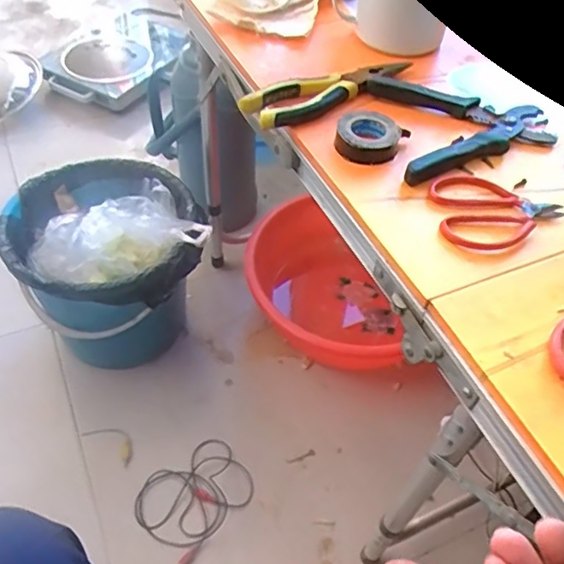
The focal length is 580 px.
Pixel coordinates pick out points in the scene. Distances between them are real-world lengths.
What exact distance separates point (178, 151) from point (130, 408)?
0.436 metres

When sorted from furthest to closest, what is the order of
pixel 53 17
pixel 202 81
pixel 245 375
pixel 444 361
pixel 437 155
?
pixel 53 17 → pixel 245 375 → pixel 202 81 → pixel 437 155 → pixel 444 361

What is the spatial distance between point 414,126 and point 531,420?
282 millimetres

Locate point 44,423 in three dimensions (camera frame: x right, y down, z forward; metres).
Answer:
(-0.358, 0.213, 0.866)

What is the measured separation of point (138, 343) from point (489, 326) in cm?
60.5

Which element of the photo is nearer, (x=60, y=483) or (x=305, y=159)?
(x=305, y=159)

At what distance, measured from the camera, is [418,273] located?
1.323ft

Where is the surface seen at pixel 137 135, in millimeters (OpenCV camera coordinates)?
(-326, -330, 1293)

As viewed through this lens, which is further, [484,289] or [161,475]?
[161,475]

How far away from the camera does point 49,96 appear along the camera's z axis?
121.7cm

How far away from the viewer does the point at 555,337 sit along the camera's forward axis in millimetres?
368

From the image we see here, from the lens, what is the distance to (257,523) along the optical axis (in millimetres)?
815

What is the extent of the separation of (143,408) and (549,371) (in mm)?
681

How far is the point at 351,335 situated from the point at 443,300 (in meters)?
0.654

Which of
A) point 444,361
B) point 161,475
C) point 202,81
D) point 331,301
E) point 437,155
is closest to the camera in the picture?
point 444,361

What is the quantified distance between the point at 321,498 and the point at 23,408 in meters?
0.472

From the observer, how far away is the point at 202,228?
0.774 meters

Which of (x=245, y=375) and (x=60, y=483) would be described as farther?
(x=245, y=375)

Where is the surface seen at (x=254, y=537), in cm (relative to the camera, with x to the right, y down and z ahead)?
(-3.9, 35.7, 80.4)

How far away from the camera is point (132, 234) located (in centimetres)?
80.4

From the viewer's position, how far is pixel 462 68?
59.0cm

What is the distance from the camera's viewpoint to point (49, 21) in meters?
1.325

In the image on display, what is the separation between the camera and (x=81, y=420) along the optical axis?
875 mm
